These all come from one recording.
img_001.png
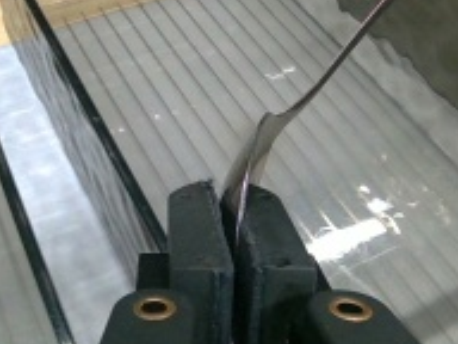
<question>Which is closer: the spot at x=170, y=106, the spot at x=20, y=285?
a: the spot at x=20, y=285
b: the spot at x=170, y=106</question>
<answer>a: the spot at x=20, y=285</answer>
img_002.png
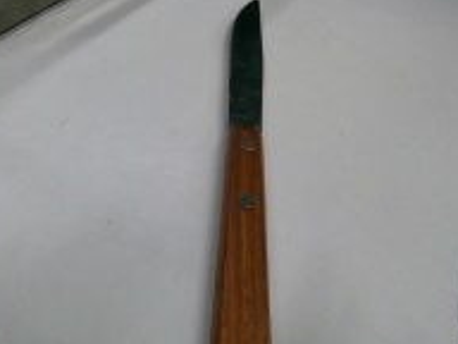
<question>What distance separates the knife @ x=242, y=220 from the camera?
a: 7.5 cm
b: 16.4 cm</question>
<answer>b: 16.4 cm</answer>
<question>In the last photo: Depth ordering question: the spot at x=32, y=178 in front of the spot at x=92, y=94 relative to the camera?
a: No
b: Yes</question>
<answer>b: Yes</answer>
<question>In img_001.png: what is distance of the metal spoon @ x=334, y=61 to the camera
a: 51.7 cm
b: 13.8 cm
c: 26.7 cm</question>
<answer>c: 26.7 cm</answer>
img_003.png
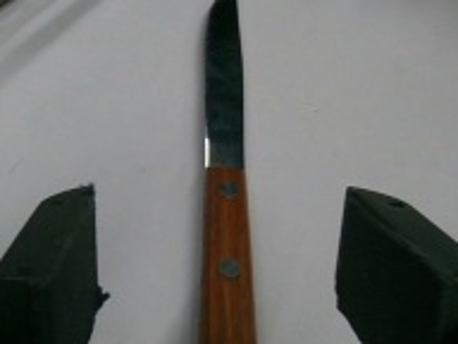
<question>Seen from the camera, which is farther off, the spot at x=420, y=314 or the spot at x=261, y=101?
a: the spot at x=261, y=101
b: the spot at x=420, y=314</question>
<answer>a: the spot at x=261, y=101</answer>
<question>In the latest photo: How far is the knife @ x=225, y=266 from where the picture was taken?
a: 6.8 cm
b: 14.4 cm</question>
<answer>b: 14.4 cm</answer>
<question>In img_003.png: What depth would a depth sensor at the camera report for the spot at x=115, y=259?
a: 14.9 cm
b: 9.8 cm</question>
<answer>a: 14.9 cm</answer>
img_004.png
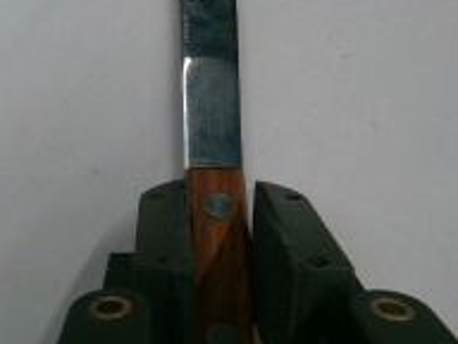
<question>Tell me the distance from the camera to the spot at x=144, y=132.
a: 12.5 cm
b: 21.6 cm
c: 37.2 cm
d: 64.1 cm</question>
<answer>a: 12.5 cm</answer>
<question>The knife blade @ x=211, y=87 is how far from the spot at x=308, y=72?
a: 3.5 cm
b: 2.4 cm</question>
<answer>a: 3.5 cm</answer>
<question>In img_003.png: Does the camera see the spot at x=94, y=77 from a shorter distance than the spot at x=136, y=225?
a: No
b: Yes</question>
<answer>a: No</answer>
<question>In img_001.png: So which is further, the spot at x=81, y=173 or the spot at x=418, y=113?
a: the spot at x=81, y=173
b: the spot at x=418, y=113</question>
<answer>b: the spot at x=418, y=113</answer>
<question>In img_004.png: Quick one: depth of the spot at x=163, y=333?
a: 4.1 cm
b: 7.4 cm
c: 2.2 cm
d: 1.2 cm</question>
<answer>b: 7.4 cm</answer>
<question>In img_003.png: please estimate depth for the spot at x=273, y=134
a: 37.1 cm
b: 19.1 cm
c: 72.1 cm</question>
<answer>b: 19.1 cm</answer>
